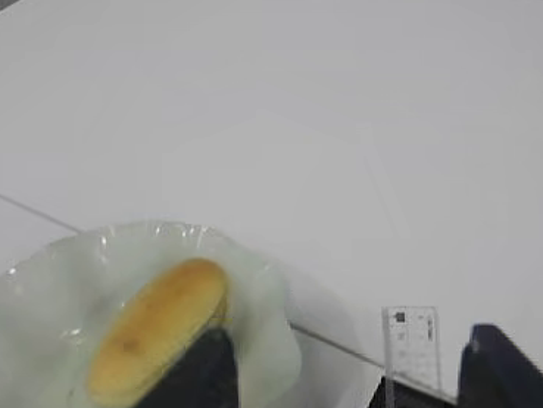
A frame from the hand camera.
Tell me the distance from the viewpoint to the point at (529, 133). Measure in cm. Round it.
It's about 68cm away.
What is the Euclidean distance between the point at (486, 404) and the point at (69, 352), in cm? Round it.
The distance is about 47cm.
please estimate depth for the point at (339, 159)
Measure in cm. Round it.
It's 67cm away.
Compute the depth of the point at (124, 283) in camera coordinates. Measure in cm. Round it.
Estimated at 54cm.
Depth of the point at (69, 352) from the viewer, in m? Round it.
It's about 0.53m away.
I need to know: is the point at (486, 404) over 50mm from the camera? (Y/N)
Y
